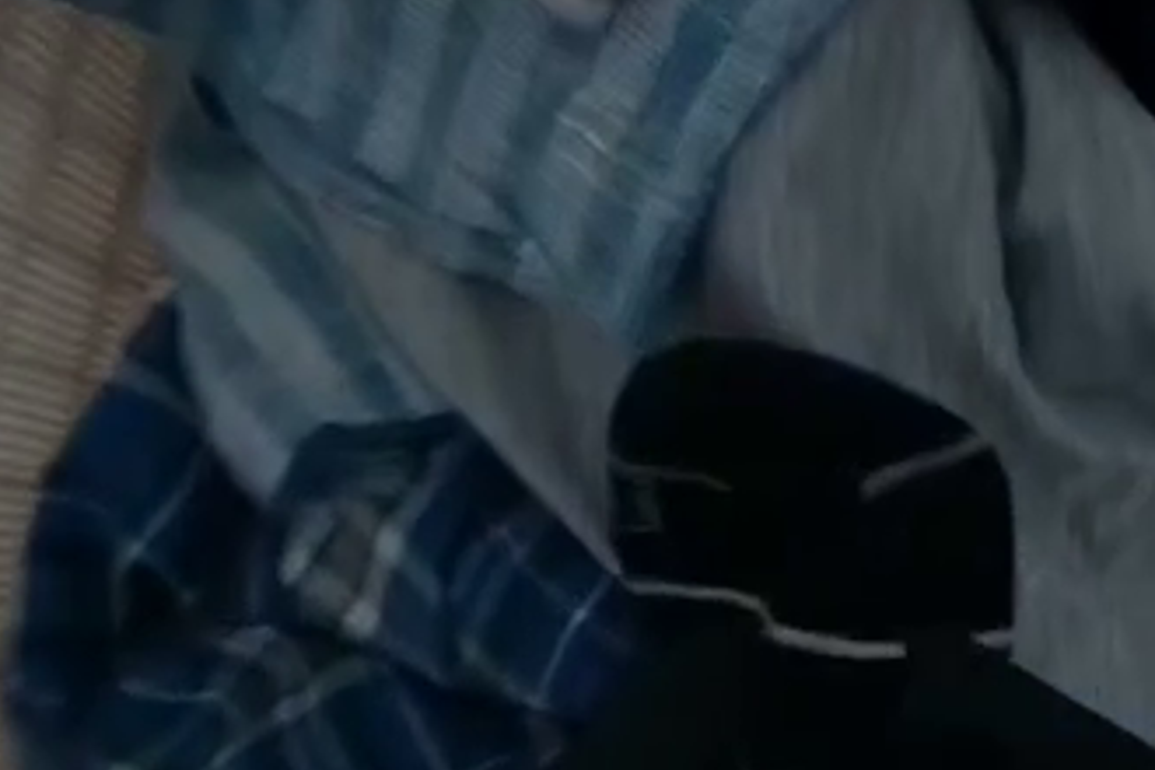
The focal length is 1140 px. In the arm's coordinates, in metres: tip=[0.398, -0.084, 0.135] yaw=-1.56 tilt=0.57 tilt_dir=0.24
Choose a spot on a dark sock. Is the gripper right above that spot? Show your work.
Dark sock: at (803, 603)
Spot straight below the gripper: (831, 681)
Error right in the picture ~ -0.003 m
Error up in the picture ~ 0.008 m
Picture right, in the arm's axes = (cos(yaw), sin(yaw)) = (cos(-1.56), sin(-1.56)) = (0.011, -1.000)
Picture up, in the arm's axes = (-sin(yaw), cos(yaw)) = (1.000, 0.011)
Move = error right * picture right + error up * picture up = -0.003 * (0.011, -1.000) + 0.008 * (1.000, 0.011) = (0.008, 0.003) m
Goal = tip + move = (0.398, -0.084) + (0.008, 0.003) = (0.406, -0.081) m
Length of the move = sqrt(0.008**2 + 0.003**2) = 0.009 m
Lined up (within 0.02 m)? 0.009 < 0.02, so yes
